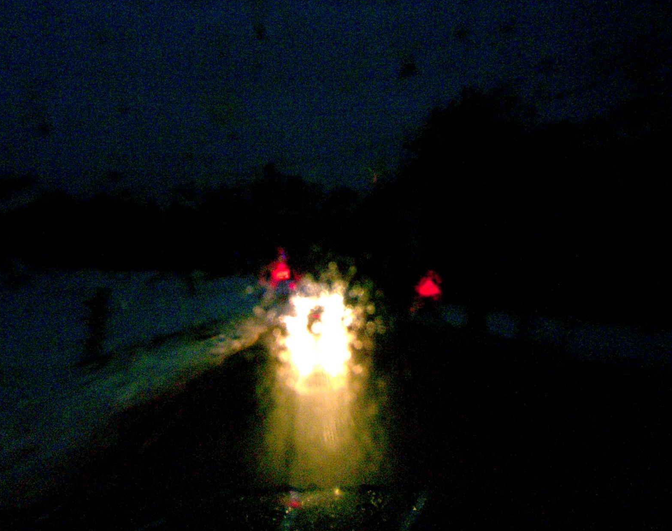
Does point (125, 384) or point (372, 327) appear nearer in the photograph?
point (125, 384)

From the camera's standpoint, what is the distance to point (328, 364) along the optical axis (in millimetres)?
9059

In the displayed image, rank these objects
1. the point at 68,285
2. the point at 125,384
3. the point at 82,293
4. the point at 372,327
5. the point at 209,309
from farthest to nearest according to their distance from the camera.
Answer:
1. the point at 68,285
2. the point at 82,293
3. the point at 209,309
4. the point at 372,327
5. the point at 125,384

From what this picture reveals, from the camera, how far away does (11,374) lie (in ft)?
20.7

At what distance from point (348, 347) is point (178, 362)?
5448 millimetres

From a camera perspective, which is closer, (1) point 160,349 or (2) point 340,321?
(1) point 160,349

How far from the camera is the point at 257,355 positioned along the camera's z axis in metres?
9.68

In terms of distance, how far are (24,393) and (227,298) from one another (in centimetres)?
2419

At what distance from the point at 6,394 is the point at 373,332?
1321 centimetres

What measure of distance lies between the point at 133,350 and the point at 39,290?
2153cm

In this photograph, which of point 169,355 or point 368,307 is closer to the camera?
point 169,355

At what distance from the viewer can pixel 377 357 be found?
10408mm

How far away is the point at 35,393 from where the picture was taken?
533cm

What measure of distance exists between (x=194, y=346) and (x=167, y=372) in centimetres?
259

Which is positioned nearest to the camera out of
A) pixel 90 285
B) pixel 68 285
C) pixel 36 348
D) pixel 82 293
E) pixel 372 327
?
pixel 36 348

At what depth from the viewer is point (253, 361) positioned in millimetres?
8854

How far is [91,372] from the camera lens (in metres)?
6.40

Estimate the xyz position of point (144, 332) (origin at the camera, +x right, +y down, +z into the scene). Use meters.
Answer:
(-6.33, 2.19, 12.05)

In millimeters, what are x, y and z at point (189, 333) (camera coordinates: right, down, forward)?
(-4731, 2167, 11848)

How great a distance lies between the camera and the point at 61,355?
796 cm

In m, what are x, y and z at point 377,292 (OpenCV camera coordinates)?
(7.32, 5.26, 74.31)

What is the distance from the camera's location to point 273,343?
11726 millimetres

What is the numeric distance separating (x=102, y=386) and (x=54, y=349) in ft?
13.1
